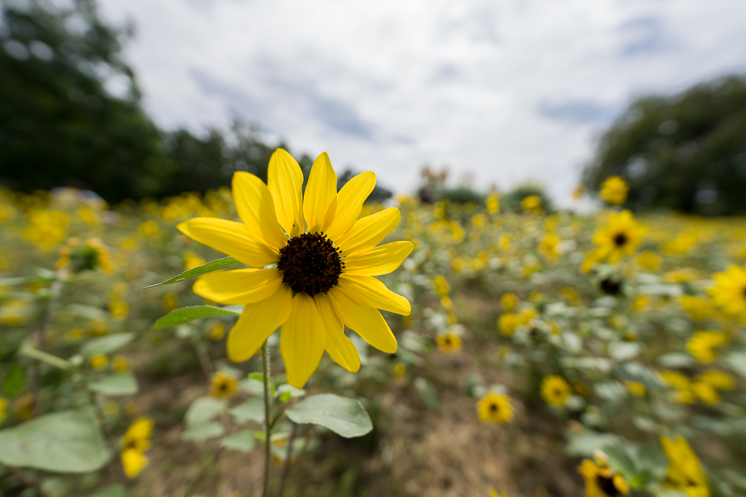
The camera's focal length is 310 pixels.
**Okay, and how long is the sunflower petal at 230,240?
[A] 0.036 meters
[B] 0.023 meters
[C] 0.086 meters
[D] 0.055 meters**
[A] 0.036 meters

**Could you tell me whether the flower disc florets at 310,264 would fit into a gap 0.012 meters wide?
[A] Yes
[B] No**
[B] No

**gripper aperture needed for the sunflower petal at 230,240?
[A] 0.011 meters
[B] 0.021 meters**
[A] 0.011 meters

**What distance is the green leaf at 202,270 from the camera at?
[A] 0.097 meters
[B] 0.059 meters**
[A] 0.097 meters

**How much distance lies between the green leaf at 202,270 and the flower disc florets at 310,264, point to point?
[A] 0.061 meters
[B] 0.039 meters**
[B] 0.039 meters

